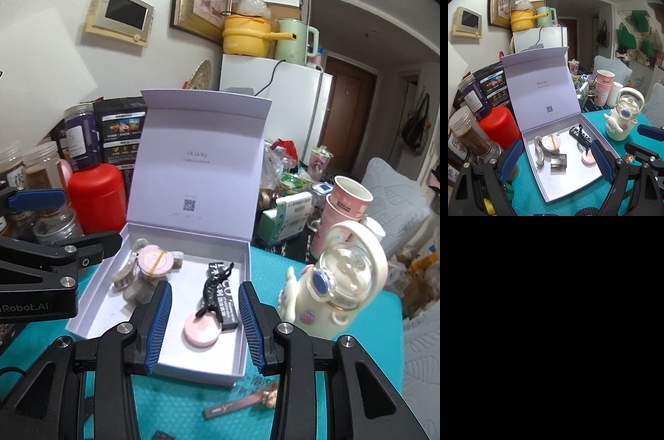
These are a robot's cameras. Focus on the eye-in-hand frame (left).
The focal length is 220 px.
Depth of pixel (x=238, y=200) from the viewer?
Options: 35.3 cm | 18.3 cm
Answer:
35.3 cm
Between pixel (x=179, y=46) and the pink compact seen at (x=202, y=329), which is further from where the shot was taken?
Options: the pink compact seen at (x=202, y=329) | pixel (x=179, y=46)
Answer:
pixel (x=179, y=46)
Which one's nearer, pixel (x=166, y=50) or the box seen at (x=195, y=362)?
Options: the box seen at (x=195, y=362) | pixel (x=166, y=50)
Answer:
the box seen at (x=195, y=362)
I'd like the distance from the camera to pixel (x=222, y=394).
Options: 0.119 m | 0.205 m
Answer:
0.205 m
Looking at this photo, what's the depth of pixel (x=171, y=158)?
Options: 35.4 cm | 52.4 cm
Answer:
35.4 cm
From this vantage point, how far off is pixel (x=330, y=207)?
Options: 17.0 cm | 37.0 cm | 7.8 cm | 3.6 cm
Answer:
37.0 cm
